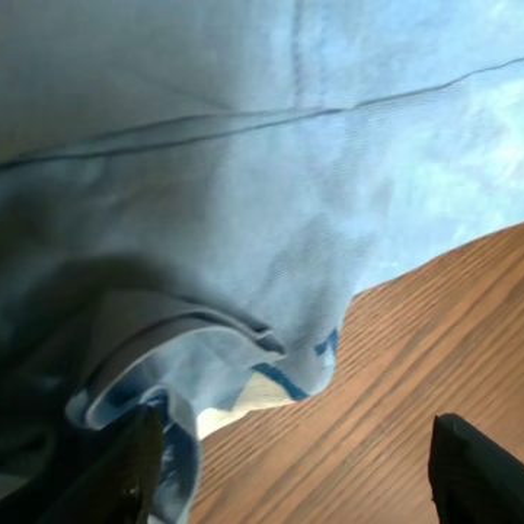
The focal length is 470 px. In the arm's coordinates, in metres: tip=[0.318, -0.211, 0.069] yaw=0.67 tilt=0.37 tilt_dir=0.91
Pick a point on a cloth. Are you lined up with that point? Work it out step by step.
Cloth: at (121, 232)
Where the gripper would land: (230, 309)
Error right in the image ≈ -0.029 m
Error up in the image ≈ 0.027 m
Image right, in the arm's axes = (cos(yaw), sin(yaw)) = (cos(0.67), sin(0.67)) = (0.784, 0.621)
Image up, in the arm's axes = (-sin(yaw), cos(yaw)) = (-0.621, 0.784)
Move = error right · image right + error up · image up = -0.029 · (0.784, 0.621) + 0.027 · (-0.621, 0.784) = (-0.040, 0.003) m
New position = tip + move = (0.318, -0.211) + (-0.040, 0.003) = (0.278, -0.208) m
Distance to move = √((-0.040)² + 0.003²) = 0.040 m
Lined up (within 0.02 m)? 0.040 ≥ 0.02, so no
